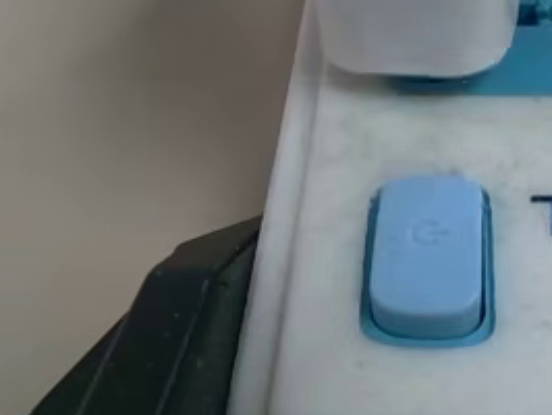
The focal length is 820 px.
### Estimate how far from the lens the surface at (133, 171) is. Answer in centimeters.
13.5 cm or so.

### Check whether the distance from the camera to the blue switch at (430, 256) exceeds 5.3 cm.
yep

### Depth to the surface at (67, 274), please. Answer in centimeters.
12.4 cm, roughly.

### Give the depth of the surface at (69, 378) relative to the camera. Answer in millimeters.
It's roughly 73 mm from the lens.

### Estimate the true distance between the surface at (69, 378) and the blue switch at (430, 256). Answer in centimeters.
They're about 3.4 cm apart.

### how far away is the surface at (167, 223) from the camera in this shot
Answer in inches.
Estimated at 5.0 in.

